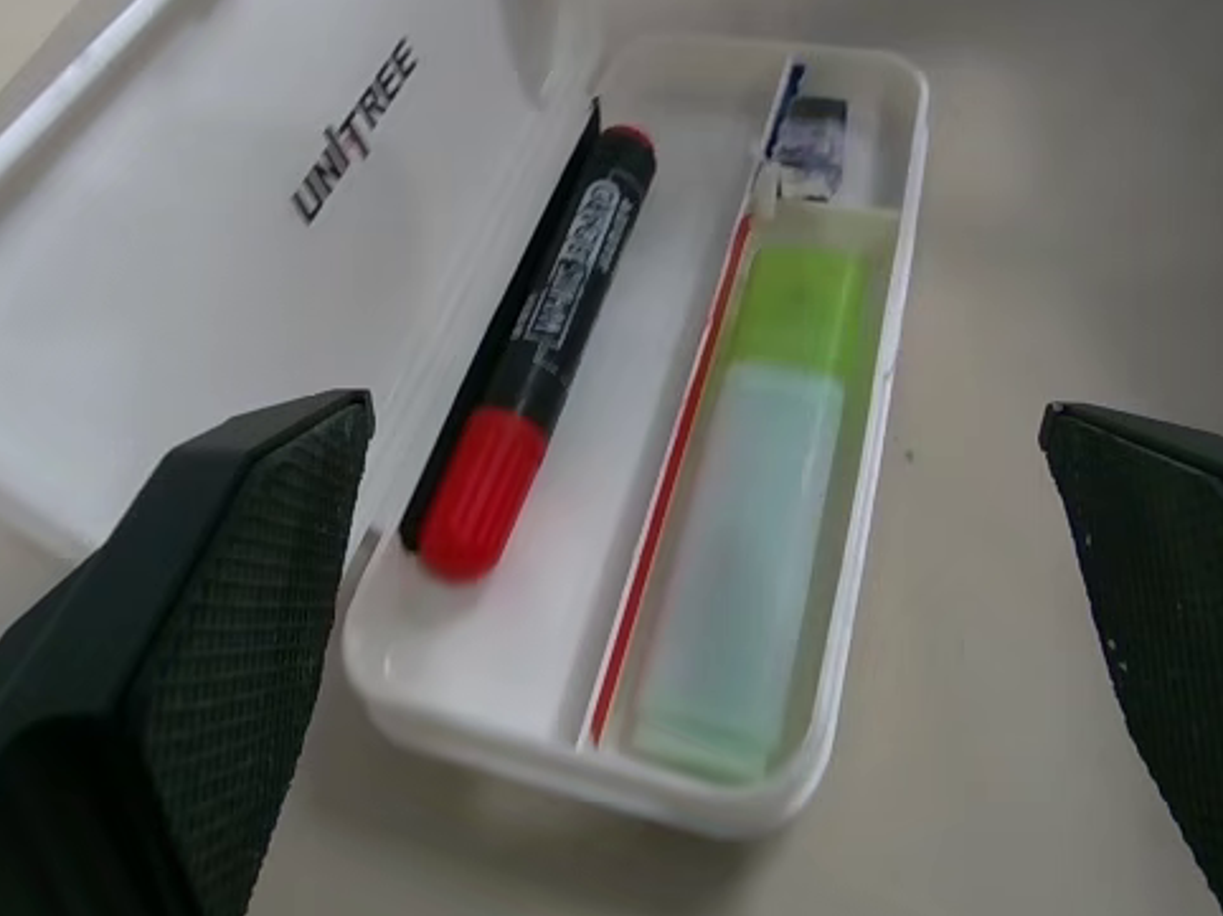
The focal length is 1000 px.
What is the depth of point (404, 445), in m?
0.193
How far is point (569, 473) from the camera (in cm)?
20.6
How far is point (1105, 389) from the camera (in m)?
0.213
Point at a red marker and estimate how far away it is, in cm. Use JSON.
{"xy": [501, 445], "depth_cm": 19.7}
